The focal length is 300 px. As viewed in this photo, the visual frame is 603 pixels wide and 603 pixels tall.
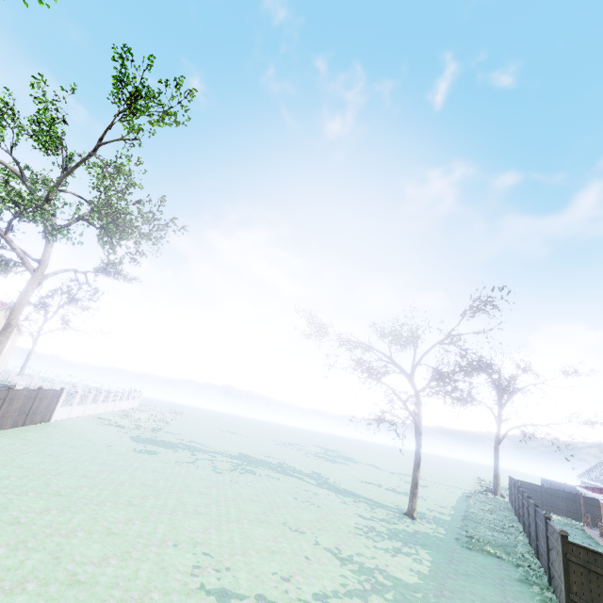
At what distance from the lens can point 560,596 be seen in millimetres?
10359

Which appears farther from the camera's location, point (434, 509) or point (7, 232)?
point (7, 232)

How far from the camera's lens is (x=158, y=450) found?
21188mm

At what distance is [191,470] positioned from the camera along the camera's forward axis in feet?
58.5

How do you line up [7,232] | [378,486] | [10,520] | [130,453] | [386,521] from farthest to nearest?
1. [7,232]
2. [378,486]
3. [130,453]
4. [386,521]
5. [10,520]

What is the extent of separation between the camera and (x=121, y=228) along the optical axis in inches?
1318

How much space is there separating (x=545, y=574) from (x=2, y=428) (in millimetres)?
28855

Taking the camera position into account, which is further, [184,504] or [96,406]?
[96,406]

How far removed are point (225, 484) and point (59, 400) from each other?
16592mm

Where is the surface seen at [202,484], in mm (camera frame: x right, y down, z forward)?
(-5144, 9483, 15602)

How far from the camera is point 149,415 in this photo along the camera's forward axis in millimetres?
39750

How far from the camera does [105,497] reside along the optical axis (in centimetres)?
1155

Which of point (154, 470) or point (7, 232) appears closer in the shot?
point (154, 470)

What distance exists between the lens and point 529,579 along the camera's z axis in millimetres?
11969

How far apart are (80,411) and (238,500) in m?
22.5

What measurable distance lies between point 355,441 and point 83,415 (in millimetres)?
67186

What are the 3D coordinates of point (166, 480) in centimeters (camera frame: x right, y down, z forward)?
(-673, 893, 1501)

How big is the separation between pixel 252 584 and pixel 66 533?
552cm

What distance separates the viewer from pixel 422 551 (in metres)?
13.0

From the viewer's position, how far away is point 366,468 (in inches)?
1380

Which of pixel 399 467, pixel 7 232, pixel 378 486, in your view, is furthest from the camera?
pixel 399 467

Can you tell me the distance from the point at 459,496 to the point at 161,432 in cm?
2961

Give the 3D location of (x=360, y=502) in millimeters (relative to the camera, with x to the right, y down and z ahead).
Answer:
(3757, 12833, 19234)
